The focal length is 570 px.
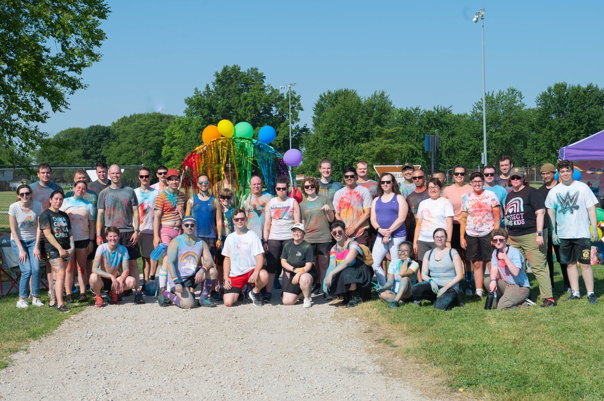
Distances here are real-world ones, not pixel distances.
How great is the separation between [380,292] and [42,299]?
468 cm

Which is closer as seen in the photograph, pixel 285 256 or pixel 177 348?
pixel 177 348

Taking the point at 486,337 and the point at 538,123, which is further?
the point at 538,123

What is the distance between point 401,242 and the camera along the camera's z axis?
7688 mm

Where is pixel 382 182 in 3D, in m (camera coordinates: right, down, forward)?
(1.10, -0.25, 7.77)

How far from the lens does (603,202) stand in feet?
46.1

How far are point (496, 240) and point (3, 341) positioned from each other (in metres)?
5.65

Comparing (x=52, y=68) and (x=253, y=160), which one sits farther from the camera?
(x=52, y=68)

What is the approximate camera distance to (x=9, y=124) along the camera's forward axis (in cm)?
1522

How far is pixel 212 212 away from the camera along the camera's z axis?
7.96 meters

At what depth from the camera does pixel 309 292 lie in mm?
7512

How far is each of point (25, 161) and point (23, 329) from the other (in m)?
10.9

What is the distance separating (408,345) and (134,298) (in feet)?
13.7

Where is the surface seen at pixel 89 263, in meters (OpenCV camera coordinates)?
(-3.11, 0.92, 8.33)

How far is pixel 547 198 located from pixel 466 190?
3.37 feet

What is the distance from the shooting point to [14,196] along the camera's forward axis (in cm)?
2991

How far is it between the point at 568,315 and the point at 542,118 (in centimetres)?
5544

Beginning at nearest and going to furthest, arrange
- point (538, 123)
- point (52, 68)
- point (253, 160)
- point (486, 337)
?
point (486, 337) < point (253, 160) < point (52, 68) < point (538, 123)

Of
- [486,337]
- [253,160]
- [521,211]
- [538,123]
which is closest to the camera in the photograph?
[486,337]

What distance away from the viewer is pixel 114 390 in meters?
4.56

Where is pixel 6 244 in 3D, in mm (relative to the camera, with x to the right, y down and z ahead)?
(-4366, 651, 8422)

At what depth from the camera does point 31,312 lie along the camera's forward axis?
7145 mm

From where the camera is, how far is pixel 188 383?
468 cm
